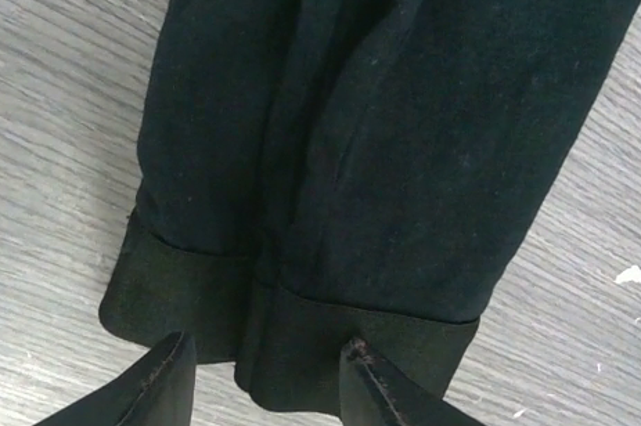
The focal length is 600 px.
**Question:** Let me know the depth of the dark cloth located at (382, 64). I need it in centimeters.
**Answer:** 12 cm

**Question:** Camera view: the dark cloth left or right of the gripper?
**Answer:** Right

